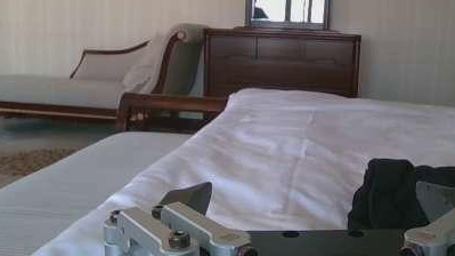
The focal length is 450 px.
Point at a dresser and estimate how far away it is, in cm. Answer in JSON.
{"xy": [244, 56], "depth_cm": 326.5}
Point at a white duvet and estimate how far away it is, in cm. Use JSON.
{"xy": [284, 156], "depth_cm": 90.7}
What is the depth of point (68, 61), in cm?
387.2
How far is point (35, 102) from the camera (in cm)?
317.7
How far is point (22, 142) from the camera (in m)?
3.136
